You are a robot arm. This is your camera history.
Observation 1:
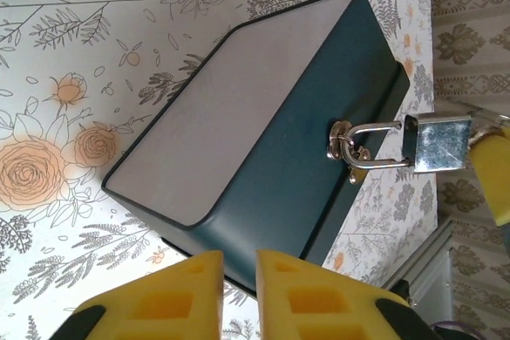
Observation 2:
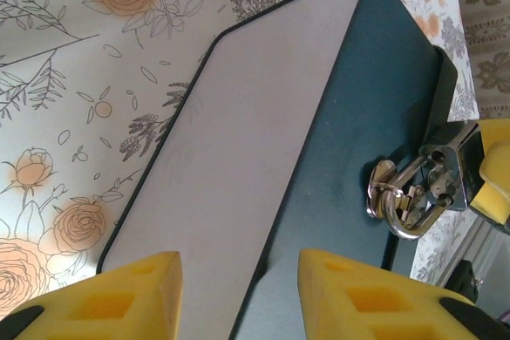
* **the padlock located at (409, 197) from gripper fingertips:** 81 millimetres
